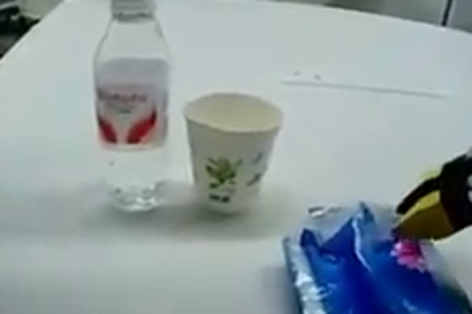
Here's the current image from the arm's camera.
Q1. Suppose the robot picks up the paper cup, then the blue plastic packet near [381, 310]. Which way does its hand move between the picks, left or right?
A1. right

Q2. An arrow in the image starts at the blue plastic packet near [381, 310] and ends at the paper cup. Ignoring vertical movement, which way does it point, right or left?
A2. left

